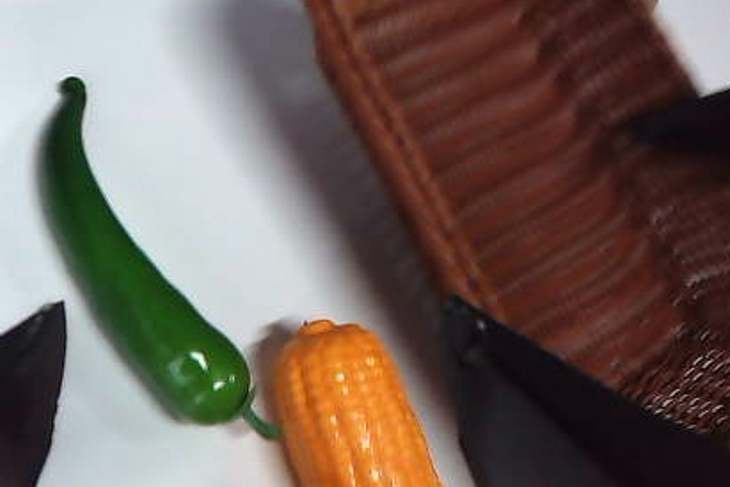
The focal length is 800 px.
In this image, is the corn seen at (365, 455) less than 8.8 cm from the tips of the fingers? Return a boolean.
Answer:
false
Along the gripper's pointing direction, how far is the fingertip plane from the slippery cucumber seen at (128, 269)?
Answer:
0.166 m ahead.
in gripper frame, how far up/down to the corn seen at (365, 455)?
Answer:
It's 0.133 m down in the gripper's frame.
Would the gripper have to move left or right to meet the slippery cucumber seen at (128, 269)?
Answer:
Easy: left.
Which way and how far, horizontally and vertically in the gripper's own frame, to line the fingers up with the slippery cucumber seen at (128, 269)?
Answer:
It's 0.049 m left and 0.077 m down.
